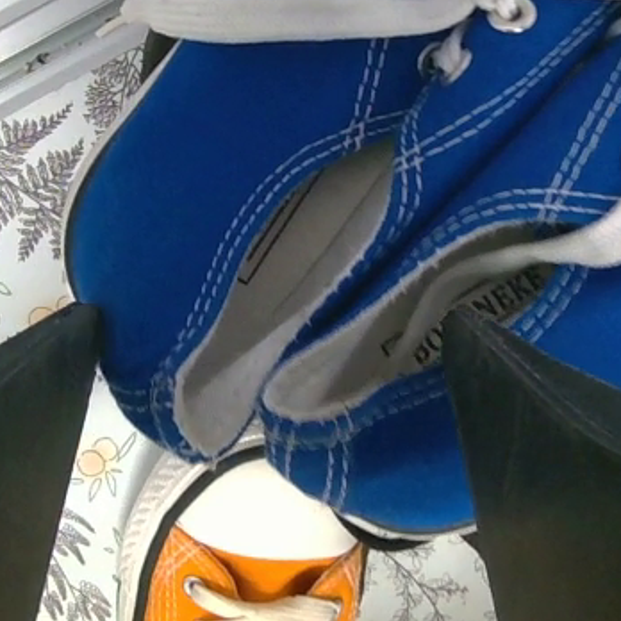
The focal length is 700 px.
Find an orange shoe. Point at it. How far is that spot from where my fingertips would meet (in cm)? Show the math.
Where the fingertips would meet: at (267, 318), depth ≈ 14.9 cm
Orange shoe: at (238, 561), depth ≈ 22.7 cm
Forward = object depth - fingertip depth = 22.7 - 14.9 = 7.8 cm
Right of the fingertips ≈ -1.2 cm
Down from the fingertips ≈ 9.0 cm
Distance = √(forward² + right² + down²) = √(7.8² + (-1.2)² + 9.0²) = 12.0 cm
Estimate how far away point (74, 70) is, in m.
0.24
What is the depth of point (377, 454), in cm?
14.7
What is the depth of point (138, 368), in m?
0.14
